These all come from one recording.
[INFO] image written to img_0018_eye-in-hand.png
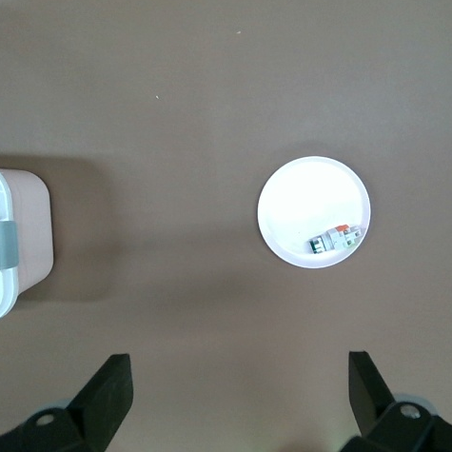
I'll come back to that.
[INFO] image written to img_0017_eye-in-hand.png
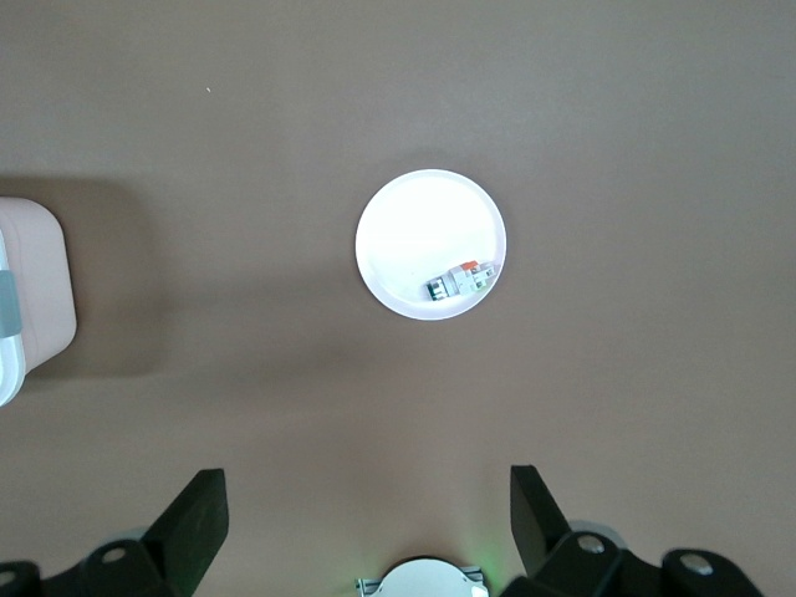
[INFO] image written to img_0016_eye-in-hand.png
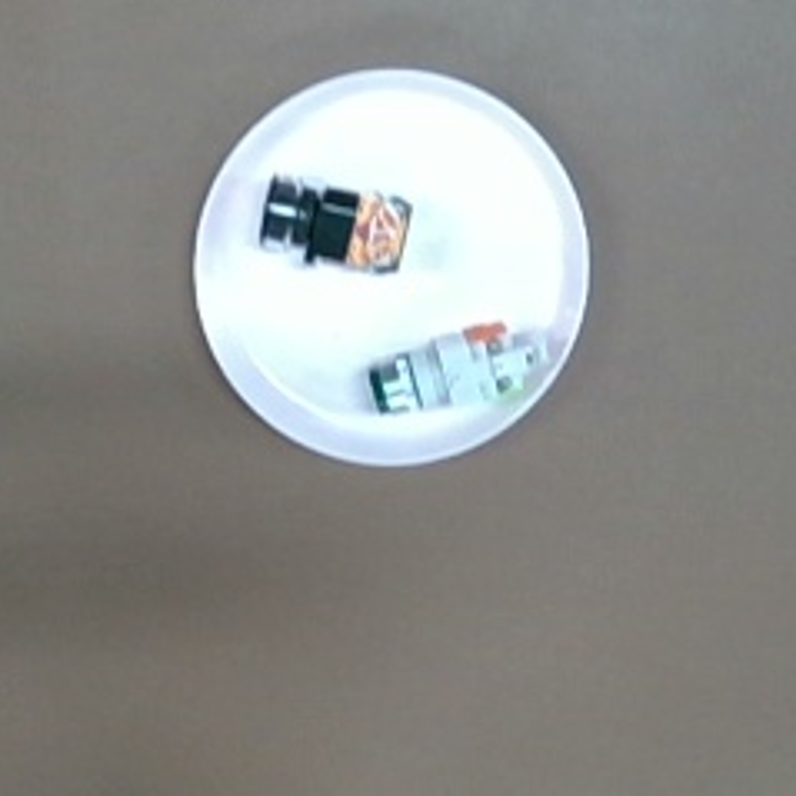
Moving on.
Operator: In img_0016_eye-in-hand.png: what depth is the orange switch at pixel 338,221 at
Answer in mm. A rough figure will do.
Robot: 605 mm, roughly.
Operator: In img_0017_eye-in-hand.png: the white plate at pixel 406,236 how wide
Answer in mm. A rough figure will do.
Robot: It's about 187 mm across.
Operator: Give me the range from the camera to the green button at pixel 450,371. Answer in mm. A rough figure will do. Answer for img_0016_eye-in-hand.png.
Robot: I'd say 610 mm.
